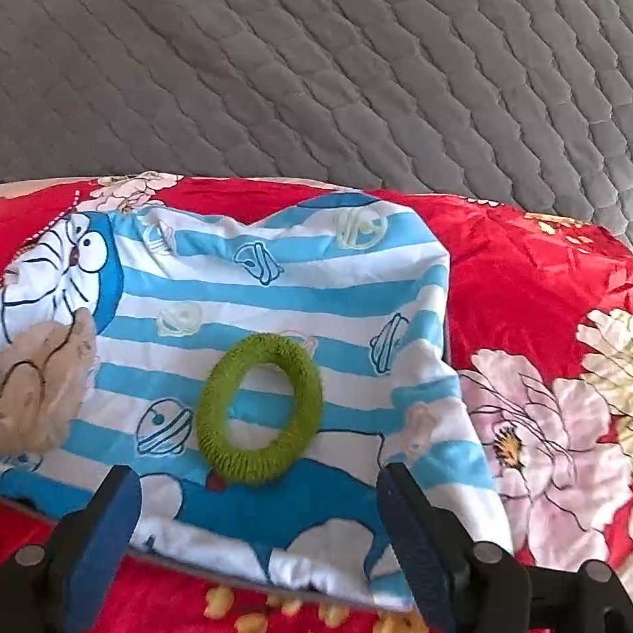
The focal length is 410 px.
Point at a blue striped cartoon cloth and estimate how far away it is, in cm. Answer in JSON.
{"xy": [341, 273], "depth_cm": 26.1}
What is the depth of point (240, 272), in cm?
29.9
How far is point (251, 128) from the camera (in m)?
0.445
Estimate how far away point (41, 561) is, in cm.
7.1
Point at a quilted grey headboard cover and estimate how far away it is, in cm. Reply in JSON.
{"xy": [509, 76], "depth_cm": 32.4}
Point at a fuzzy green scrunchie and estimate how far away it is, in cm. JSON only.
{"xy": [240, 467], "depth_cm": 19.0}
